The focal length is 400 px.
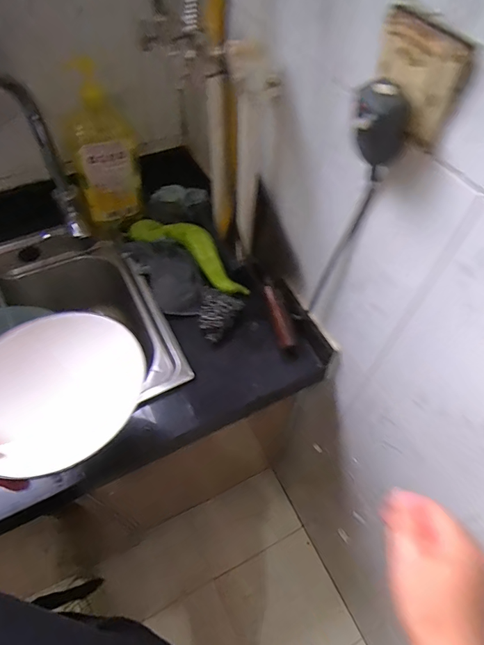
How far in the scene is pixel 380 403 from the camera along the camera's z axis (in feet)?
1.859

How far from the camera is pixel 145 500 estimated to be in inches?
43.85

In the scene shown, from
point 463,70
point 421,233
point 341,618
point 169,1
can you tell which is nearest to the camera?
point 463,70

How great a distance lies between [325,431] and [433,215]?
991 mm

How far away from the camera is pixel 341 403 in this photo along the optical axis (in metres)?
0.679

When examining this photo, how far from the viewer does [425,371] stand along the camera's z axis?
1.515 feet

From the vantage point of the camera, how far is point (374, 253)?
0.459 m

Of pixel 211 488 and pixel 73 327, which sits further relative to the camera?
pixel 211 488

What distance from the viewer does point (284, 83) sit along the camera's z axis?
49.1 centimetres

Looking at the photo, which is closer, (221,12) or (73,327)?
(221,12)

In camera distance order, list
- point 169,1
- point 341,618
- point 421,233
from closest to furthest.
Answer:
point 421,233
point 169,1
point 341,618

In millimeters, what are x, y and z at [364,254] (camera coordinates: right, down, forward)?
(144, -81, 474)

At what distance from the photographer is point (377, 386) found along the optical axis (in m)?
0.557

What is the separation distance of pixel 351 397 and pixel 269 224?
1.031ft

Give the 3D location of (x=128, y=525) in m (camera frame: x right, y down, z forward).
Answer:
(-0.310, 0.554, 1.097)

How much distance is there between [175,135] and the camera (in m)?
0.864

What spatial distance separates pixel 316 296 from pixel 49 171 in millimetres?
597

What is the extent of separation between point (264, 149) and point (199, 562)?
44.64 inches

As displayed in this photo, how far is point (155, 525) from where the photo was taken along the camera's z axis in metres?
1.129

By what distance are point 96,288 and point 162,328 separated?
0.856 ft

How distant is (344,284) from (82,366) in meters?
0.370

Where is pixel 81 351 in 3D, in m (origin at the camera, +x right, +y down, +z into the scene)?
(-0.209, 0.038, 0.524)

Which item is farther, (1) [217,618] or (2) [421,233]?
(1) [217,618]
